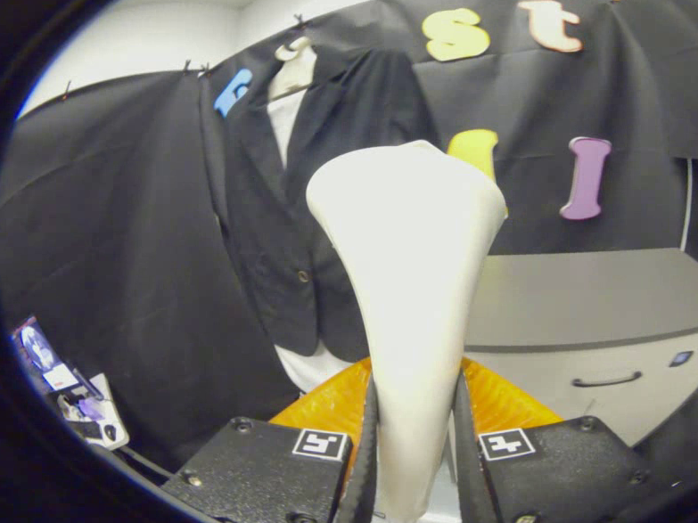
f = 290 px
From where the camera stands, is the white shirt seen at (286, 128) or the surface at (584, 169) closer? white shirt seen at (286, 128)
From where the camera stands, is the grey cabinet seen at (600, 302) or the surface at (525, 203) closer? grey cabinet seen at (600, 302)
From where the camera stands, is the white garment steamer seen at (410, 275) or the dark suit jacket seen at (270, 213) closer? white garment steamer
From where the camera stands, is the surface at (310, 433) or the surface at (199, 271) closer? surface at (310, 433)
